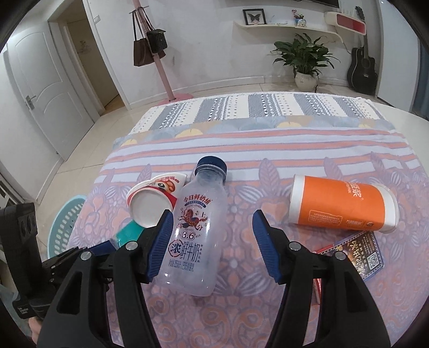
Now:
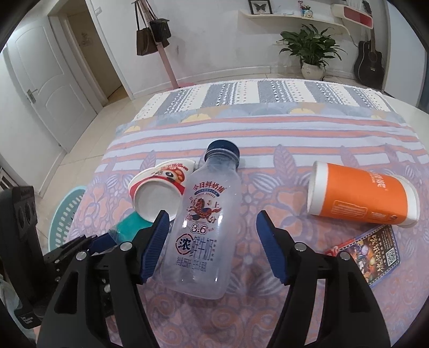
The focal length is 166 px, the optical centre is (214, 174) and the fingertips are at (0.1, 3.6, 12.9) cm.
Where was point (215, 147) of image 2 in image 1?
[205, 163]
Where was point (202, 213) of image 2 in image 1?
[191, 222]
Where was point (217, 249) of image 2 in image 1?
[204, 253]
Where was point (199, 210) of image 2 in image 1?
[189, 219]
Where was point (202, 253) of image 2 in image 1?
[190, 256]
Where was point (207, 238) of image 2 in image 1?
[194, 243]
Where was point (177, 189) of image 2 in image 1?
[168, 199]
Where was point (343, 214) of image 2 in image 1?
[320, 223]
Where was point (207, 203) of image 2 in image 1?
[195, 213]
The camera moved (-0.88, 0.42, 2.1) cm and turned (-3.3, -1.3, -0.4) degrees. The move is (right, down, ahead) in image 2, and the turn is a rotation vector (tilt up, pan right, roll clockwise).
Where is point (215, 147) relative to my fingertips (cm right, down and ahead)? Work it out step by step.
Match in image 1: (205, 163)
Lens distortion: small
With the camera's turn undone = (205, 163) rotated by (3.3, 1.3, 0.4) degrees = (209, 153)
Shift in x = 209 − 215 = -6 px, too small to triangulate
Depth ≈ 18.4 cm
Right of the camera = (x − centre x) × depth ÷ focal length = (215 − 214) × 18.4 ÷ 166 = 0.1 cm
Down from the camera = (y − centre y) × depth ÷ focal length = (147 − 174) × 18.4 ÷ 166 = -3.0 cm
From the fingertips = (right, down, depth) − fingertips = (0.1, -3.0, 18.4) − (0.1, 3.6, 12.9) = (0.0, -6.6, 5.5) cm
If I closed now, would that point be between the fingertips? no
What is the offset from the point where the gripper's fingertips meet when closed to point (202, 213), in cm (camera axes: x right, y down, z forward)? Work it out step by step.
Match in image 1: (191, 222)
Lens distortion: small
With the camera's turn undone = (191, 222) rotated by (3.3, 1.3, 0.4) degrees = (195, 212)
Shift in x = 195 − 202 = -7 px, too small to triangulate
Depth ≈ 13.3 cm
Right of the camera = (x − centre x) × depth ÷ focal length = (202 − 214) × 13.3 ÷ 166 = -1.0 cm
Down from the camera = (y − centre y) × depth ÷ focal length = (213 − 174) × 13.3 ÷ 166 = 3.1 cm
From the fingertips = (right, down, depth) − fingertips = (-1.0, 3.1, 13.3) − (0.1, 3.6, 12.9) = (-1.1, -0.5, 0.4) cm
If I closed now, would that point be between the fingertips? yes
